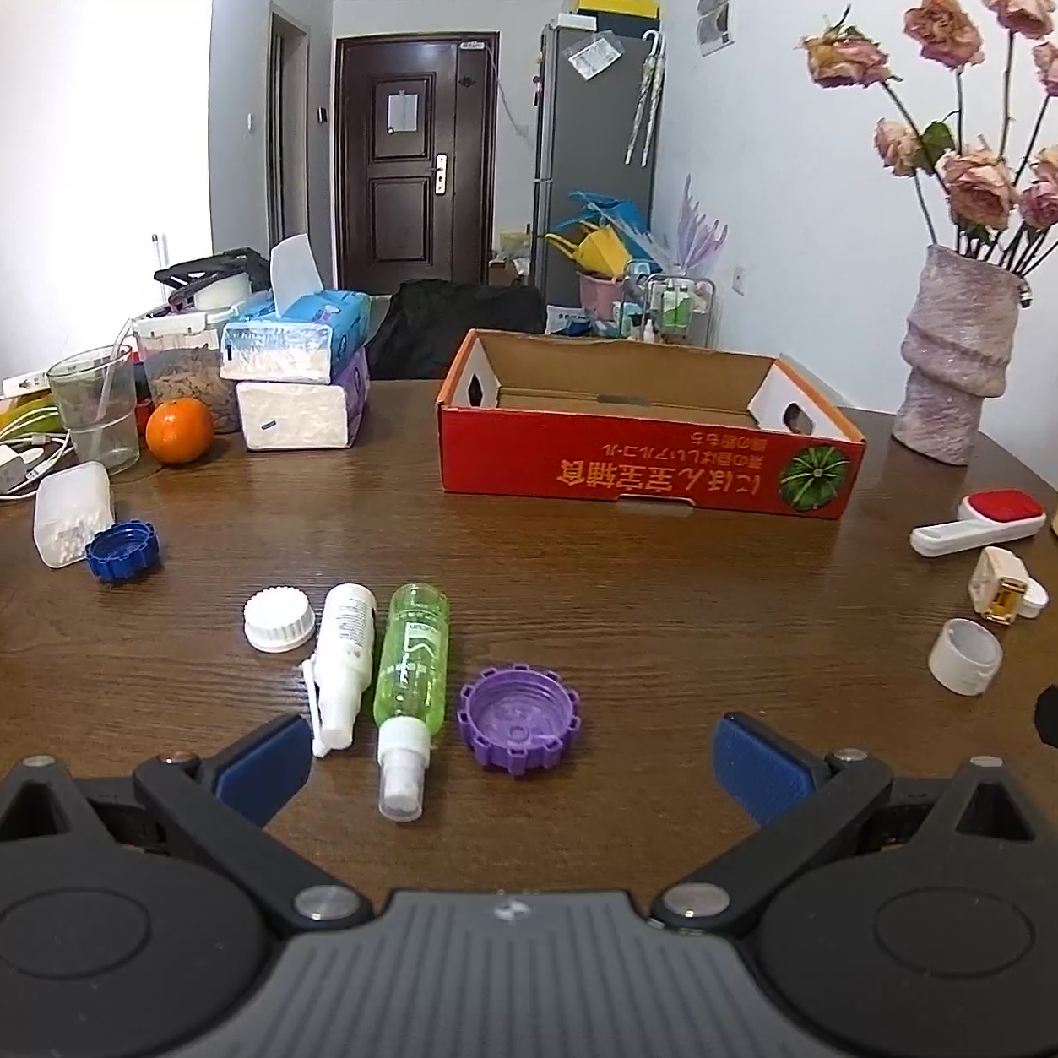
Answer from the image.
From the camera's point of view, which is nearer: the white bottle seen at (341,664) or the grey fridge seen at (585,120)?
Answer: The white bottle, it seems.
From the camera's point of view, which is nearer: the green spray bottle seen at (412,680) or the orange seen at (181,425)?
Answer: The green spray bottle, it seems.
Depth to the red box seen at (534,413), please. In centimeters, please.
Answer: The depth is 43.1 cm.
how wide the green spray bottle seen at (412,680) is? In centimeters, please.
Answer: It's about 3.1 cm across.
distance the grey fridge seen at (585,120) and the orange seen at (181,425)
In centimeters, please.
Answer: I get 283.2 cm.
